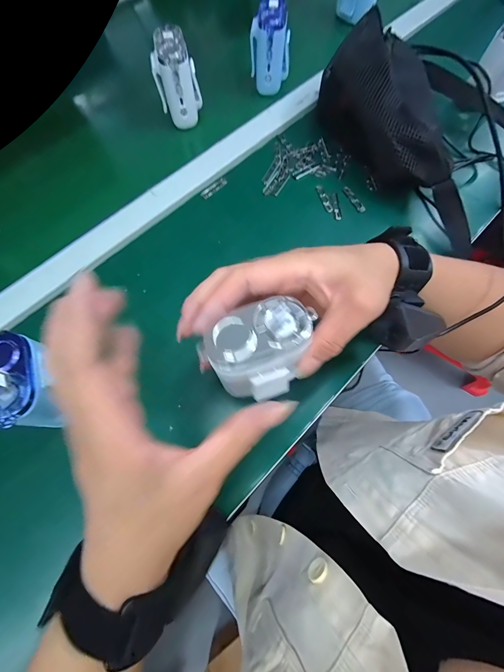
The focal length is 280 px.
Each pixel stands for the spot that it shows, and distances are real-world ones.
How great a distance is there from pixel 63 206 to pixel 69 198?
0.075 ft

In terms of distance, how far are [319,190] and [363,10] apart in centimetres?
39.9

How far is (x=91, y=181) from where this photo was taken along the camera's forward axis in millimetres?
625

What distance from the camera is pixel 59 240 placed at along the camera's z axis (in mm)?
631

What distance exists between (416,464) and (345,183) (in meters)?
0.340

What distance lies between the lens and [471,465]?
0.180m

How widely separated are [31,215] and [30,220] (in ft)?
0.036

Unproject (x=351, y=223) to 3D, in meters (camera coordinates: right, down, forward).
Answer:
(0.127, -0.143, 0.355)

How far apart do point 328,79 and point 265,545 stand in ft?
1.847

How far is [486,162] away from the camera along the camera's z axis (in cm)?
37.6

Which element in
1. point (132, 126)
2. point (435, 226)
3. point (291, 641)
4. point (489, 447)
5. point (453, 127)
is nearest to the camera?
point (291, 641)

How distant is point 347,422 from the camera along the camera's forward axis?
16.23 inches

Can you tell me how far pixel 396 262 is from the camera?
0.203m

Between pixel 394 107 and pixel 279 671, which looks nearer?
pixel 279 671

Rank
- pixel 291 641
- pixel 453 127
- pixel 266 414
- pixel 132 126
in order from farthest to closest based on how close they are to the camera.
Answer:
pixel 132 126 → pixel 453 127 → pixel 291 641 → pixel 266 414

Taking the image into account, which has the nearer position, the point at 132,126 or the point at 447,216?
the point at 447,216

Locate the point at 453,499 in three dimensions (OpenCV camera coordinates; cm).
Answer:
(12.0, 9.7, 16.7)

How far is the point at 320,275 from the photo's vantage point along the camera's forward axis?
17.3 centimetres

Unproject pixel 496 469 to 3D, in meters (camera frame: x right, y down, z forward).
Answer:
(0.152, 0.083, 0.174)

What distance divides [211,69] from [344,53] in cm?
54.4

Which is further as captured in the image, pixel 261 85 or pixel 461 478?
pixel 261 85

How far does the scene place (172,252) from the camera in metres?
0.343

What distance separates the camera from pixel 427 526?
0.169 m
